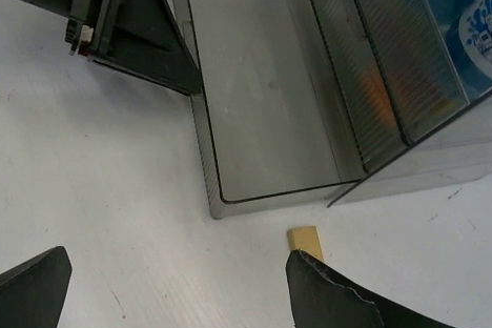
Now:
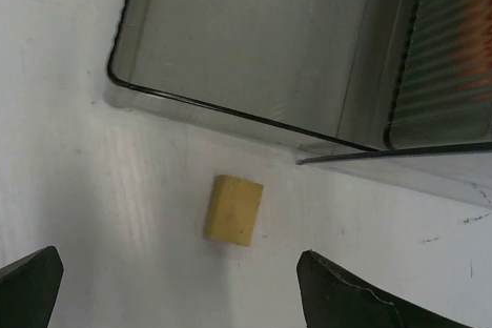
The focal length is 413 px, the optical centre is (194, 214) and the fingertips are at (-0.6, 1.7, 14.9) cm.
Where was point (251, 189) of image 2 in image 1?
[310, 230]
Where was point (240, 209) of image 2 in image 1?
[309, 245]
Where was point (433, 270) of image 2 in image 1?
[447, 235]
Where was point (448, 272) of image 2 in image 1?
[458, 233]
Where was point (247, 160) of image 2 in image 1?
[299, 217]
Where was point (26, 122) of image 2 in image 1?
[176, 245]
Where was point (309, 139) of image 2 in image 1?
[327, 190]
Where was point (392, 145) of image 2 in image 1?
[369, 172]
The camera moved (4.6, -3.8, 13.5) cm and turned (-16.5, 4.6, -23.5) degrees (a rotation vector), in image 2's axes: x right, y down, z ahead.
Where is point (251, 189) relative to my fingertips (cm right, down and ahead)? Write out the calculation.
In image 1: (310, 230)
Lens distortion: small
With the camera's turn undone = (310, 230) rotated by (16.5, -4.6, 23.5) degrees = (285, 152)
Shift in y = 152 - 189 = -37 px
Pixels from centre = 152 - 214 = -62 px
Depth = (focal length * move down - pixels from centre * move ahead) / shift = (413 * (-3.8) - (-62) * 13.5) / (-37) = (-1569.4 - (-837)) / (-37) = -732.4 / (-37) = 19.8 cm
Right of the camera = (x - centre x) * depth / focal length = (251 - 194) * 19.8 / 413 = 2.7 cm
Down from the camera = (y - centre y) * depth / focal length = (189 - 214) * 19.8 / 413 = -1.2 cm
From the fingertips = (right, down, depth) - fingertips = (2.7, -1.2, 19.8) - (-0.6, 1.7, 14.9) = (3.3, -2.9, 4.9) cm
Would closing now pinch that exact spot? no
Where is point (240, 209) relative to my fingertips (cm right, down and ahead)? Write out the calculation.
In image 1: (309, 245)
Lens distortion: small
With the camera's turn undone = (309, 245) rotated by (16.5, -4.6, 23.5) degrees = (278, 165)
Shift in y = 165 - 209 = -44 px
Pixels from centre = 165 - 214 = -49 px
Depth = (focal length * move down - pixels from centre * move ahead) / shift = (413 * (-3.8) - (-49) * 13.5) / (-44) = (-1569.4 - (-661.5)) / (-44) = -907.9 / (-44) = 20.6 cm
Right of the camera = (x - centre x) * depth / focal length = (240 - 194) * 20.6 / 413 = 2.3 cm
Down from the camera = (y - centre y) * depth / focal length = (209 - 214) * 20.6 / 413 = -0.2 cm
From the fingertips = (right, down, depth) - fingertips = (2.3, -0.2, 20.6) - (-0.6, 1.7, 14.9) = (2.9, -1.9, 5.7) cm
Would closing now pinch that exact spot? no
